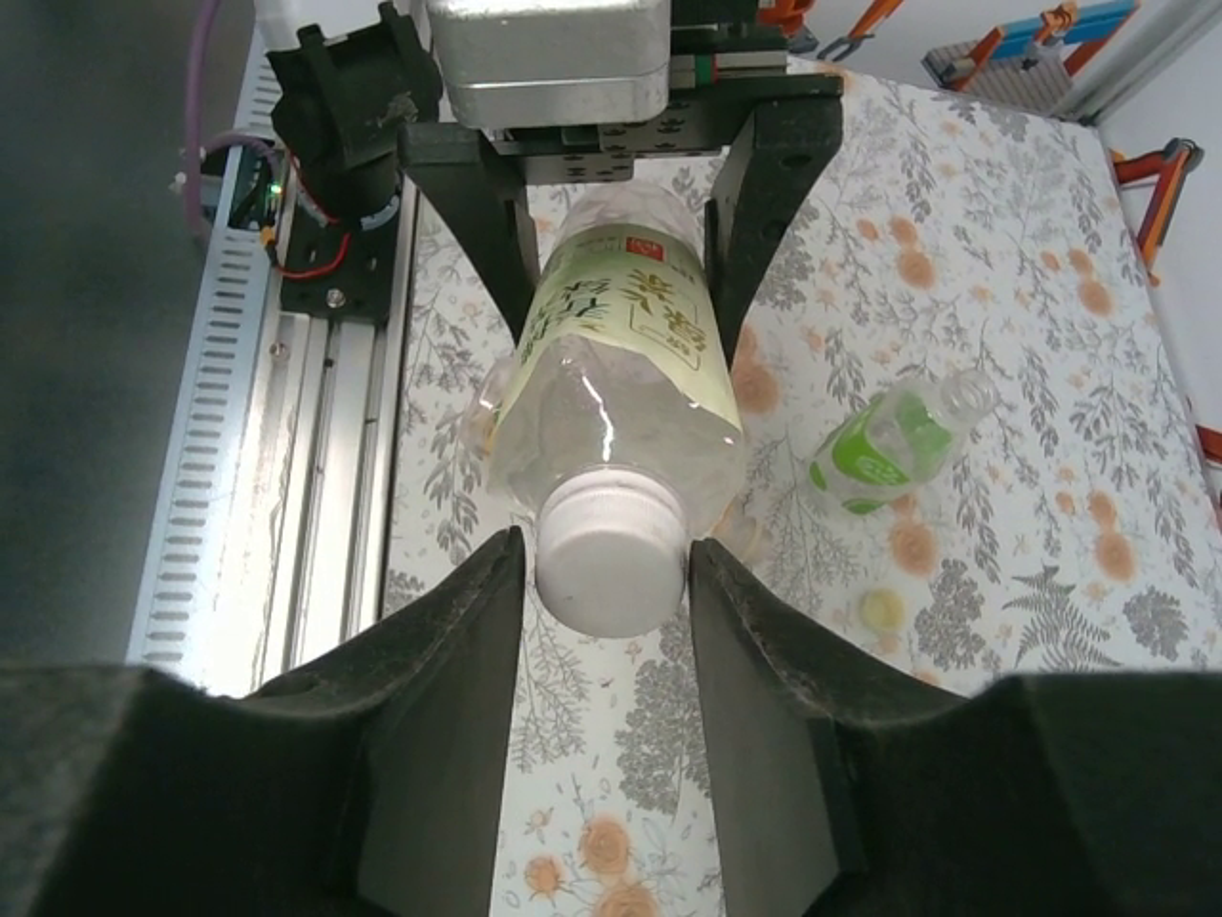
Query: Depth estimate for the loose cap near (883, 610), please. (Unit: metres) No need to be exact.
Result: Roughly 0.54 metres from the viewpoint.
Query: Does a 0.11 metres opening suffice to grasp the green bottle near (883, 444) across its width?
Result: yes
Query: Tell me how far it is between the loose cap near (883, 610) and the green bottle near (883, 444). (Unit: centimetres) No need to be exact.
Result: About 14 centimetres, straight-line.
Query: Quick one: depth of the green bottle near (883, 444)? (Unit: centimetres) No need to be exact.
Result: The depth is 47 centimetres.
